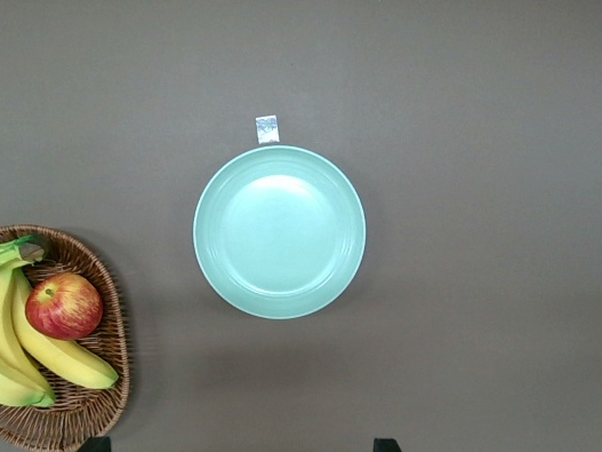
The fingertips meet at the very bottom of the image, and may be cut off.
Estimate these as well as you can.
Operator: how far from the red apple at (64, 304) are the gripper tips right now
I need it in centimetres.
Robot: 38.4
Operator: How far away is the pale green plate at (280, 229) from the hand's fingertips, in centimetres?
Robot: 38.3
